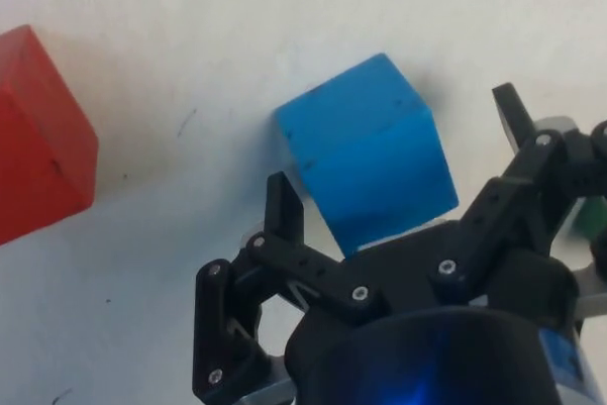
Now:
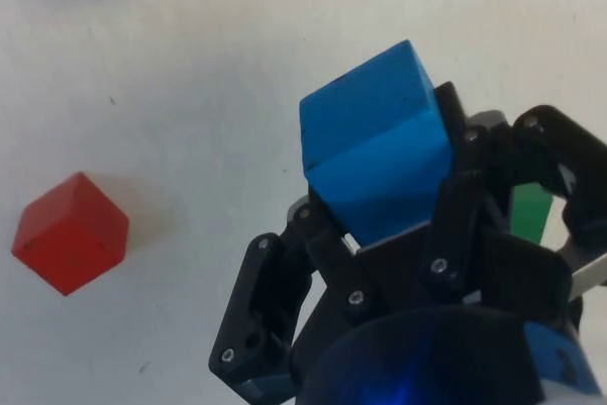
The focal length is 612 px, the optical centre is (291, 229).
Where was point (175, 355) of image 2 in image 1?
[118, 381]
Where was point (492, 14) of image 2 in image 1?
out of view
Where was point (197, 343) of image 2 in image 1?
[158, 367]
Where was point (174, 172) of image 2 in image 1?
[201, 65]
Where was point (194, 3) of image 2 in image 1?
out of view
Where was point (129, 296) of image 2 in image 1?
[66, 278]
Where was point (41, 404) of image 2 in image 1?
out of view
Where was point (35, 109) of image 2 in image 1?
out of view
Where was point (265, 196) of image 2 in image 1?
hidden
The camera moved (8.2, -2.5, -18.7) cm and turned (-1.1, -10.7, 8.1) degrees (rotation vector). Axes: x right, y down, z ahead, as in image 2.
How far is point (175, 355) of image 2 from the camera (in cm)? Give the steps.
In image 1: (118, 381)
Lens distortion: small
Corrected for the turn = (118, 381) rotated by (1.1, 10.7, -8.1) degrees = (258, 378)
Parallax in x = 258 - 175 = 83 px
Pixels from centre = 258 - 291 = -33 px
Depth = (focal length * move right - pixels from centre * move ahead) / parallax = (612 * 8.2 - (-33) * (-18.7)) / 83 = (5018.4 - 617.1) / 83 = 4401.3 / 83 = 53.0 cm
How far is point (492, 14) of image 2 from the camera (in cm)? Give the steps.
In image 1: out of view, so can't triangulate
Depth ≈ 39.0 cm
